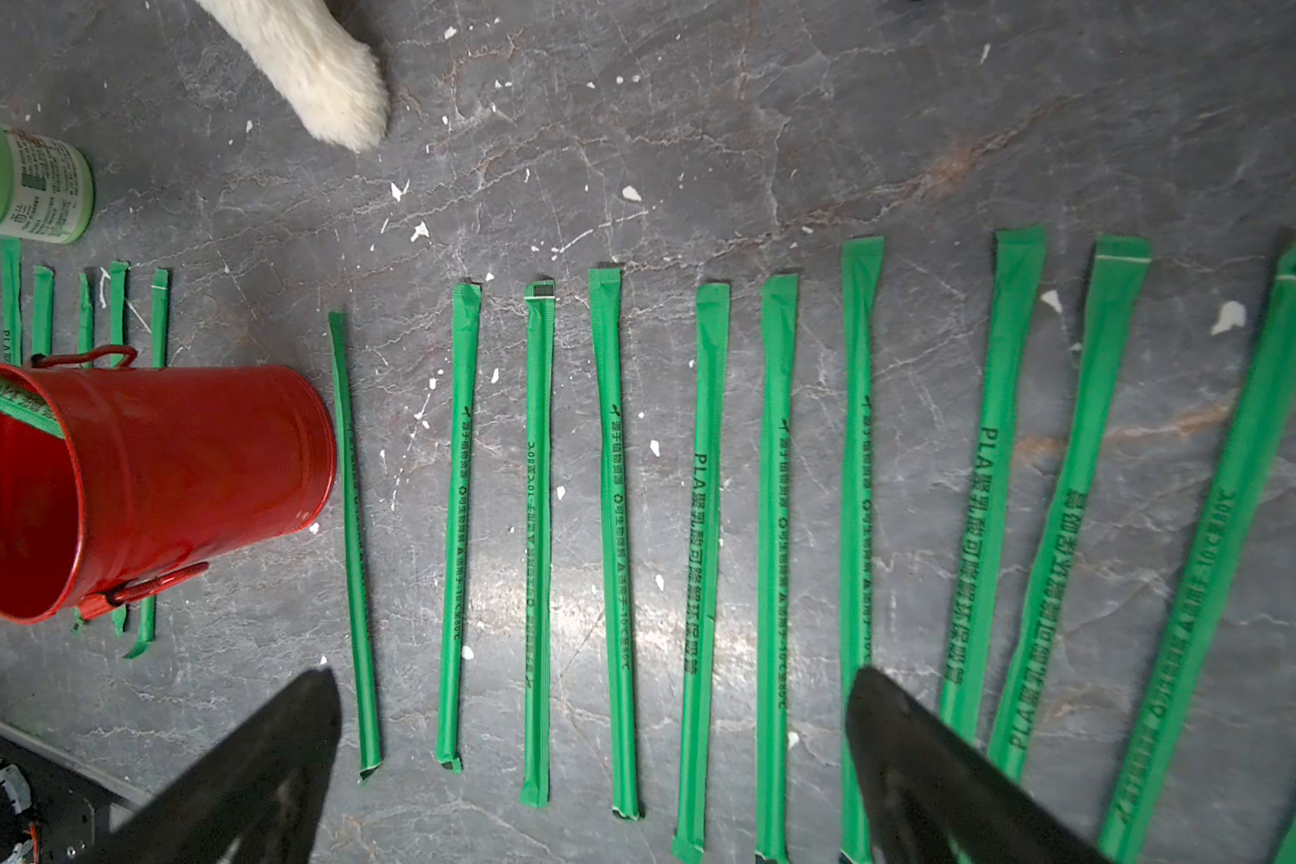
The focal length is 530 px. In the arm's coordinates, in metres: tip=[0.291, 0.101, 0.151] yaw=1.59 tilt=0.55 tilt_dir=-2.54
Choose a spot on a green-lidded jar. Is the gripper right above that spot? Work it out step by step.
Green-lidded jar: pixel (9, 182)
Where the gripper would land: (706, 516)
Gap right in the picture ≈ -0.400 m
Gap up in the picture ≈ 0.160 m
Picture right, in the arm's axes = (cos(yaw), sin(yaw)) = (cos(1.59), sin(1.59)) = (-0.019, 1.000)
Picture up, in the arm's axes = (-sin(yaw), cos(yaw)) = (-1.000, -0.019)
Move = gap right × picture right + gap up × picture up = -0.400 × (-0.019, 1.000) + 0.160 × (-1.000, -0.019) = (-0.152, -0.403) m
Goal = tip + move = (0.291, 0.101) + (-0.152, -0.403) = (0.139, -0.302) m
Length of the move = √((-0.152)² + (-0.403)²) = 0.431 m
Lined up (within 0.02 m)? 0.431 ≥ 0.02, so no
